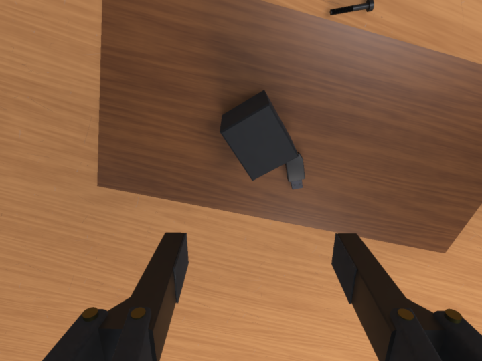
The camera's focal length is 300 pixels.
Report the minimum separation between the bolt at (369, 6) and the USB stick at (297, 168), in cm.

13.0cm

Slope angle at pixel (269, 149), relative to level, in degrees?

0°

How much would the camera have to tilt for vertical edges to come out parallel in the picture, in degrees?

61°

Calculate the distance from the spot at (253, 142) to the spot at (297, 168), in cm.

8.2cm

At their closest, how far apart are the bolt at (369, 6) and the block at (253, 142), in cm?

8.4cm

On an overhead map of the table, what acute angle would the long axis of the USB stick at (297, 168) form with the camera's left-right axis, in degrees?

79°

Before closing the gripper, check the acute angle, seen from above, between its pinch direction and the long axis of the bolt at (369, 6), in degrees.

9°

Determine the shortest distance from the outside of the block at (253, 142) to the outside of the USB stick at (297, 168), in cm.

1.6cm

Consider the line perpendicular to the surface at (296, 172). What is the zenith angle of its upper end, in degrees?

0°

